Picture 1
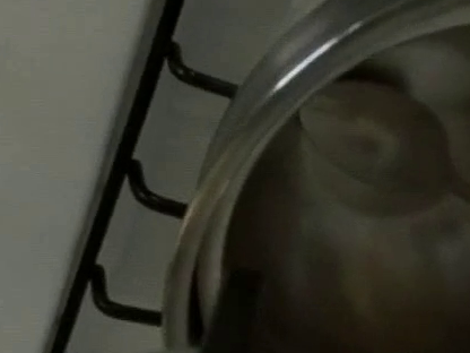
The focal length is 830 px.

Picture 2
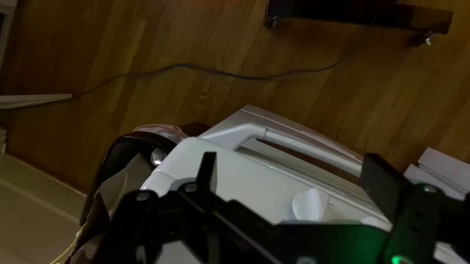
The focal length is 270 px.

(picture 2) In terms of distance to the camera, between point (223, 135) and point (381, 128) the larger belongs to point (381, 128).
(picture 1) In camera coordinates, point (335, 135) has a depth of 31.7 centimeters.
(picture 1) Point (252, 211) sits 30.6 centimeters from the camera.
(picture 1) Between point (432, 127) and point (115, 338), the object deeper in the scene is point (115, 338).
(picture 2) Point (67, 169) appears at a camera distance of 130.7 centimeters.
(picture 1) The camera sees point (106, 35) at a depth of 34.1 centimeters.
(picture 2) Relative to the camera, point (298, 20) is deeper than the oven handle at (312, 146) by 65.0 centimeters.
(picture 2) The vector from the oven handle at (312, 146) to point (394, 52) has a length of 86.8 centimeters.
